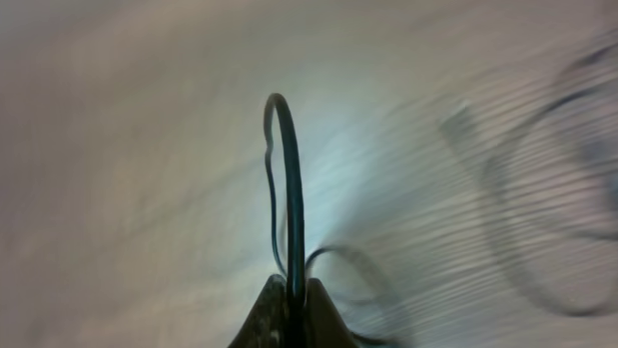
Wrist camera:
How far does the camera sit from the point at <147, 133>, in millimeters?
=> 398 millimeters
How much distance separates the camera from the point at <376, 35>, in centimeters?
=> 38.9 centimeters
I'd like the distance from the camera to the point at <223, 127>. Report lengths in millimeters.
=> 390 millimeters
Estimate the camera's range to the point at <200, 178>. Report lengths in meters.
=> 0.384 meters
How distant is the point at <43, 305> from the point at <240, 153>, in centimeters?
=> 29.9 centimeters
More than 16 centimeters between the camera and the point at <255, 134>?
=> yes
